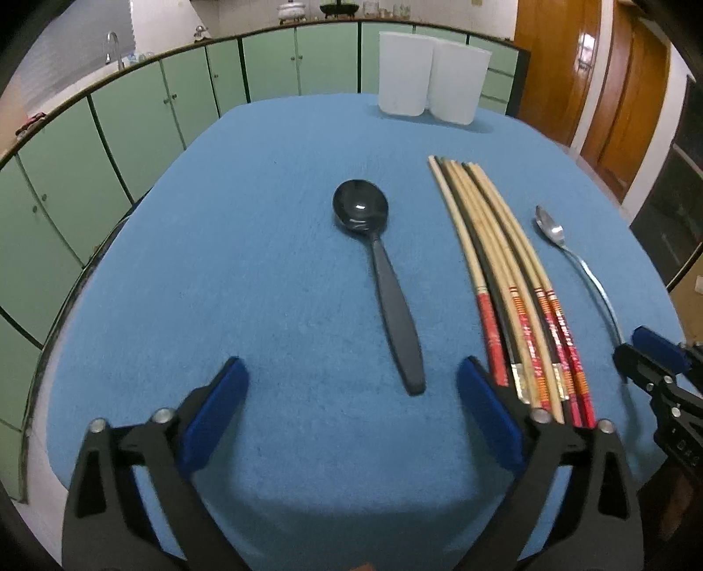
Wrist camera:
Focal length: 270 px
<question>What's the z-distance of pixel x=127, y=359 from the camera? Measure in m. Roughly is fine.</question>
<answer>0.12 m</answer>
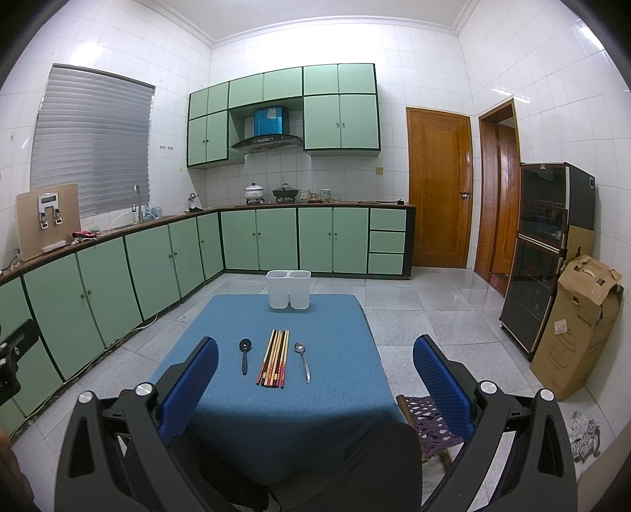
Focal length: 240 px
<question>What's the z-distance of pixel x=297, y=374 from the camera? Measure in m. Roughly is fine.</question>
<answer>0.53 m</answer>
